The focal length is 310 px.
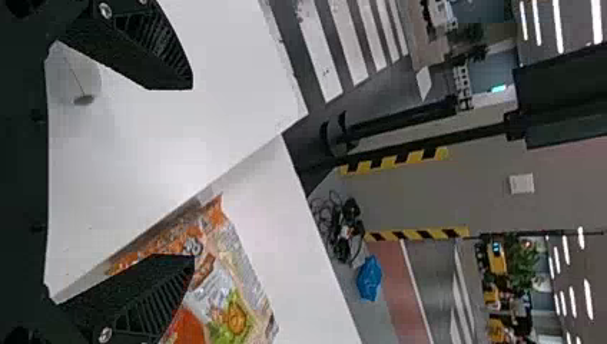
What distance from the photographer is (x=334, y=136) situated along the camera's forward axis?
2386mm

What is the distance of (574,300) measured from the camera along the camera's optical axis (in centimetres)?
939.2

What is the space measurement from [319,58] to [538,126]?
1692 millimetres

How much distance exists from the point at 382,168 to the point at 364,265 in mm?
793

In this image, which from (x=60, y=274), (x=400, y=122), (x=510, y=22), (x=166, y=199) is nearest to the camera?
(x=60, y=274)

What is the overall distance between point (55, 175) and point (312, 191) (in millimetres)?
1818

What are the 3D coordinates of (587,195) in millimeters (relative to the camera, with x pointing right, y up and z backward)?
(1632, -146, -1802)

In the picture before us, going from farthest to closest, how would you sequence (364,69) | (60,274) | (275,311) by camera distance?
(364,69), (275,311), (60,274)

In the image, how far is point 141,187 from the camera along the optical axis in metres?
0.306

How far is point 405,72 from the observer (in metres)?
5.317

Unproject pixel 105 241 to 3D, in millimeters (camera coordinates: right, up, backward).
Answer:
(-178, -62, -270)

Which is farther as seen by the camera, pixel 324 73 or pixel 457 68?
pixel 457 68

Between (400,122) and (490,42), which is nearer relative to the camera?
(400,122)

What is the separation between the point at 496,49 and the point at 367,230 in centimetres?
1343.8

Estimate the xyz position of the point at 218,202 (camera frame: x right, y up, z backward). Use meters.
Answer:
(-0.111, -0.040, -0.383)

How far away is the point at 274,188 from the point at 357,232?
1.954m

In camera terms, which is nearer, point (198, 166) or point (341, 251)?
point (198, 166)

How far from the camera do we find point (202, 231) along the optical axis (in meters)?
0.355

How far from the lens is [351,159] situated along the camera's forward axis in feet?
4.970

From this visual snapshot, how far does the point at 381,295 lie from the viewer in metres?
2.758

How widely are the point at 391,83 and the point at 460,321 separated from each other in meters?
4.564

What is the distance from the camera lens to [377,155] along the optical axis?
1.452 metres

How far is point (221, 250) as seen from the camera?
37.0cm
